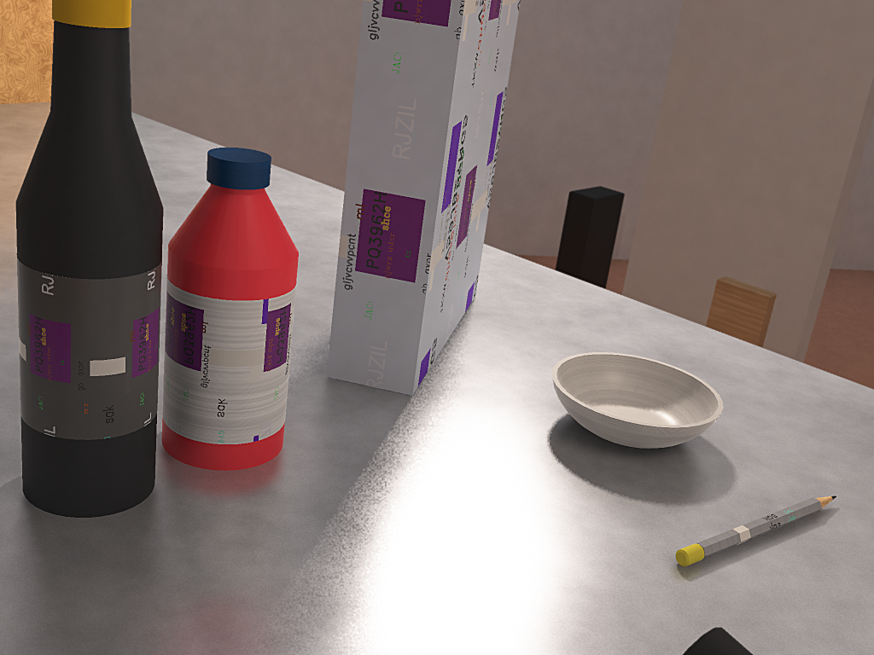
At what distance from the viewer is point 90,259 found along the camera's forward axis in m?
0.417

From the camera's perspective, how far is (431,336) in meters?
0.645

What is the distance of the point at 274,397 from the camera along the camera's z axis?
0.515 m

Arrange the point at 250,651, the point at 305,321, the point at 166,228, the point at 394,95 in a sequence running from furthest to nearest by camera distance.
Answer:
the point at 166,228 > the point at 305,321 > the point at 394,95 > the point at 250,651

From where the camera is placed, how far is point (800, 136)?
2437 mm

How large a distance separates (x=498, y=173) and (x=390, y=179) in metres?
3.297

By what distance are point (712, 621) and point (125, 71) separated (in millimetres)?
342

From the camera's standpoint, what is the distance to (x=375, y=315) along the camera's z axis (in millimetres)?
610

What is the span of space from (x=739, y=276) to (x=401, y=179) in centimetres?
218.2

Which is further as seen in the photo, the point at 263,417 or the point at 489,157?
the point at 489,157

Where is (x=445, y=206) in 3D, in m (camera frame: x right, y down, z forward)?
(0.005, -0.071, 0.601)

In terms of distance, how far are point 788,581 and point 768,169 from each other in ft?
7.147

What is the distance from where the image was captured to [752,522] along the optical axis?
0.519m

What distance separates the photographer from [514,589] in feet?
1.484

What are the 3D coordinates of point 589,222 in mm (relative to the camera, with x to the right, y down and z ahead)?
(511, -353, 3419)

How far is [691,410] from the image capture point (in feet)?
2.048

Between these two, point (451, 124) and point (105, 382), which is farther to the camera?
point (451, 124)
